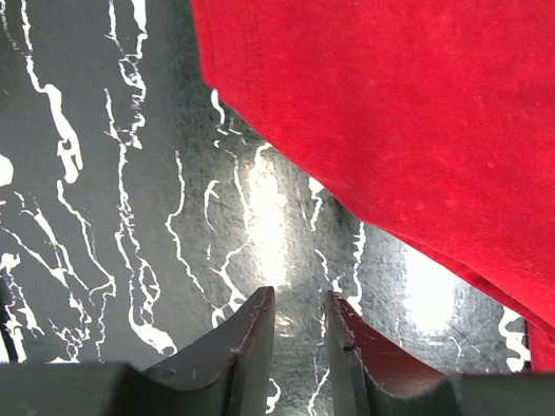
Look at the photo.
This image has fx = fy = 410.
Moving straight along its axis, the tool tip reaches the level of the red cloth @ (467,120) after 3.1 in.
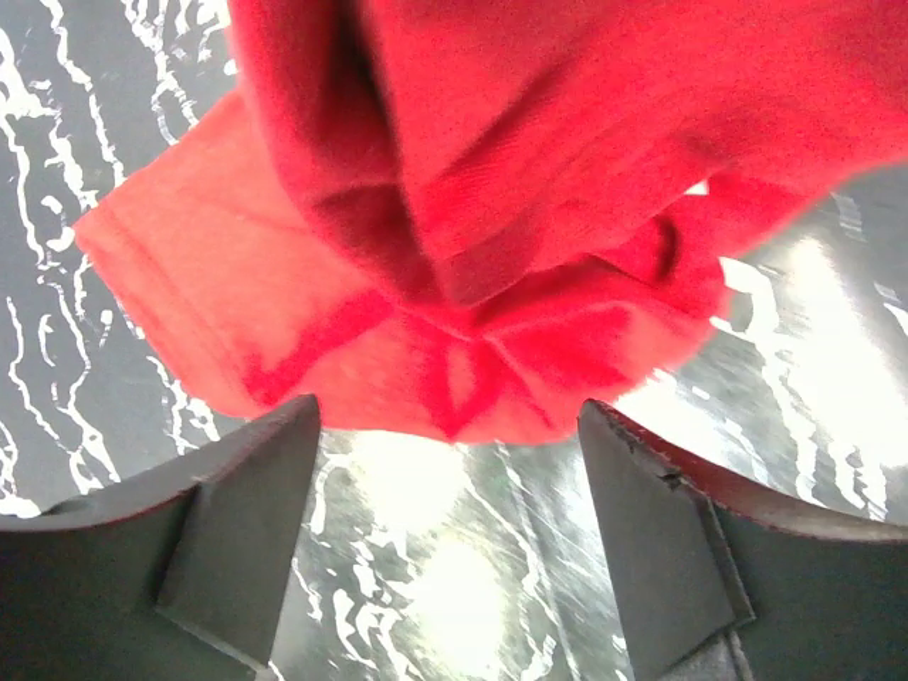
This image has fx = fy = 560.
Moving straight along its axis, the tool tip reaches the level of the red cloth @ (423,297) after 3.6 in.
